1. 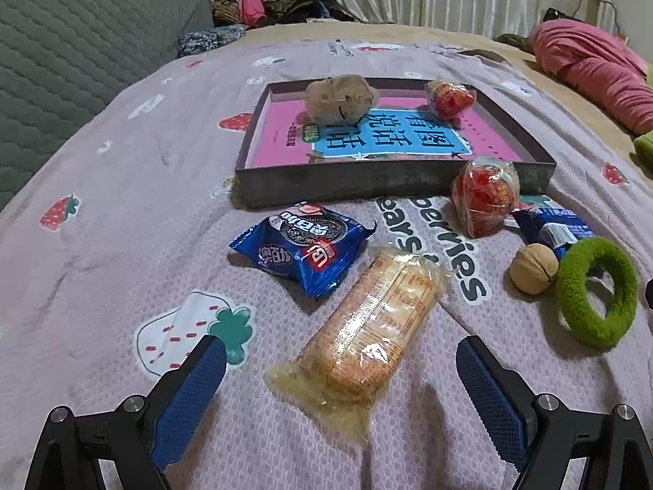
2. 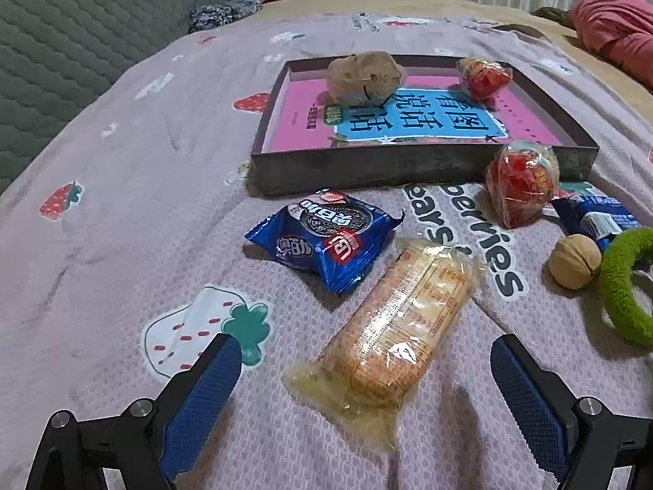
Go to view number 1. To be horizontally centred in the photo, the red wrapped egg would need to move left.
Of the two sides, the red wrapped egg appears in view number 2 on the right.
